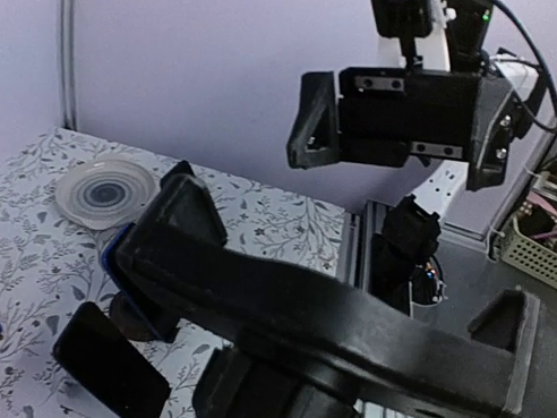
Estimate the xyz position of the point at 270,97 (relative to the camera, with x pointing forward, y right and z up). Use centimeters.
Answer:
(73.2, -1.7, 21.6)

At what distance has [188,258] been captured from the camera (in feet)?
0.221

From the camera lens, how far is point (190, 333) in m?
0.479

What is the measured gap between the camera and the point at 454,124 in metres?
0.230

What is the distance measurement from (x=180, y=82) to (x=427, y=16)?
641 mm

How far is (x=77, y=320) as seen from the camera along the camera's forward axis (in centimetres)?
30.6

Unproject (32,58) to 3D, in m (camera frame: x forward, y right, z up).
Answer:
(0.655, -0.515, 0.317)

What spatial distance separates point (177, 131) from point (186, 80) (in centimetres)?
12.2

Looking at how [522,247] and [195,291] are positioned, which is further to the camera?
[522,247]

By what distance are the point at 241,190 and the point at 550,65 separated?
0.639m

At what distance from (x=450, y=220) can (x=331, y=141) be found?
64.5 cm

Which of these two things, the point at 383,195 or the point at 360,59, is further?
the point at 383,195

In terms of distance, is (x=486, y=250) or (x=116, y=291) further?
(x=486, y=250)

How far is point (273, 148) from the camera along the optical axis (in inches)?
31.15

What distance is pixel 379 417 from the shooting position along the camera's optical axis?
42.5 centimetres

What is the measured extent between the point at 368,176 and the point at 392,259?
23.2cm

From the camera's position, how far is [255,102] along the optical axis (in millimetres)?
744

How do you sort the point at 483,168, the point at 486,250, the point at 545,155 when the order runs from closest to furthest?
the point at 483,168 → the point at 545,155 → the point at 486,250

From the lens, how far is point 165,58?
727 mm

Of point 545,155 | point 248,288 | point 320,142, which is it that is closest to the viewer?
point 248,288

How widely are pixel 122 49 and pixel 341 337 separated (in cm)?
84.0

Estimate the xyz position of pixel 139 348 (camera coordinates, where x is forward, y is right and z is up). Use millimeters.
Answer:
(444, -176, -174)

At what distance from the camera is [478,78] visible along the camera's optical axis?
0.671 ft
